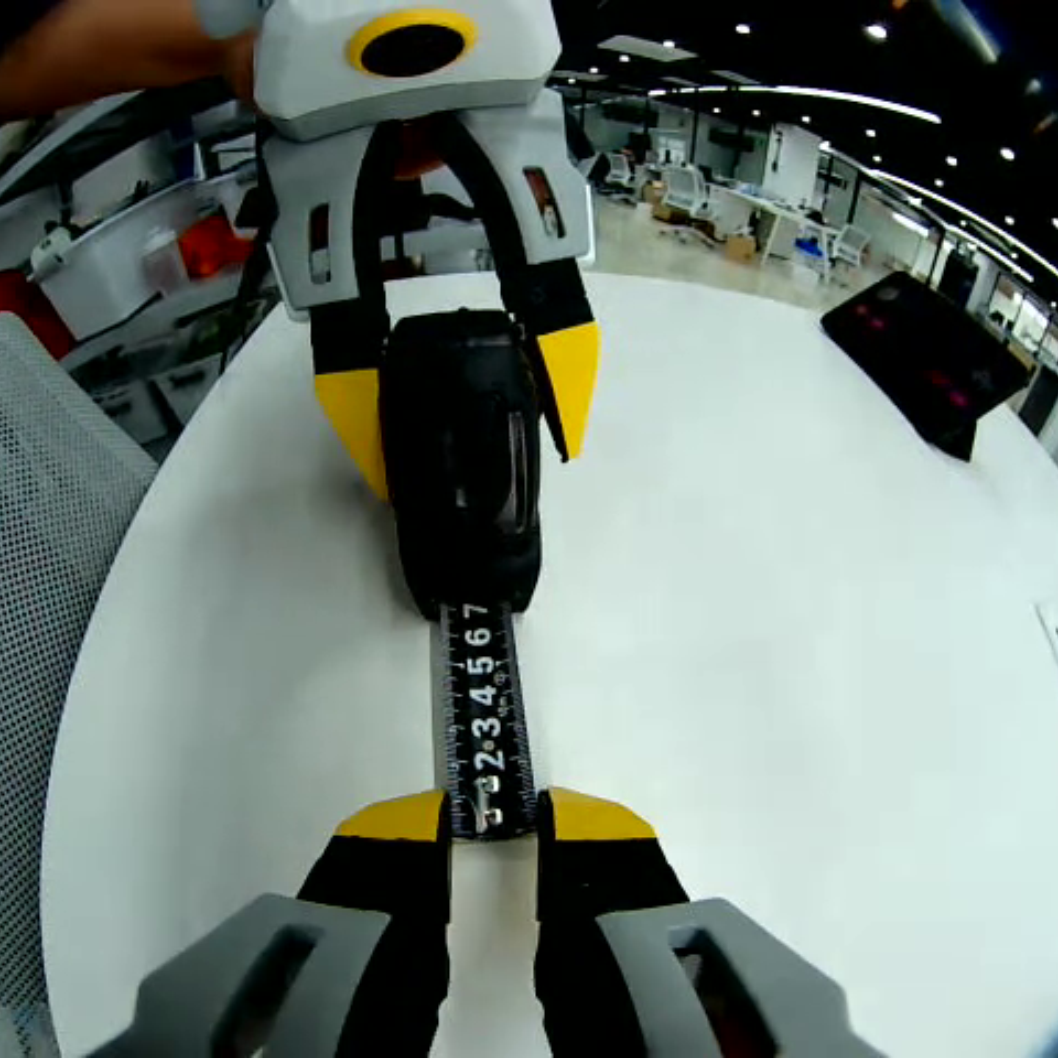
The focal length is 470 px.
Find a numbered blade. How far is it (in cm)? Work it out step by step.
Position in the image: (483, 710)
Endpoints: (445, 723), (522, 719)
Apparent span = √((522 − 445)² + (723 − 719)²) = 77 px
Actual span ≈ 2.2 cm
Depth = focal length × actual span / apparent span = 470 × 2.2 / 77 = 13.4 cm
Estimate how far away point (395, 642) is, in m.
0.160
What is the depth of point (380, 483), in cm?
15.3
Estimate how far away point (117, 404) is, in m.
1.113
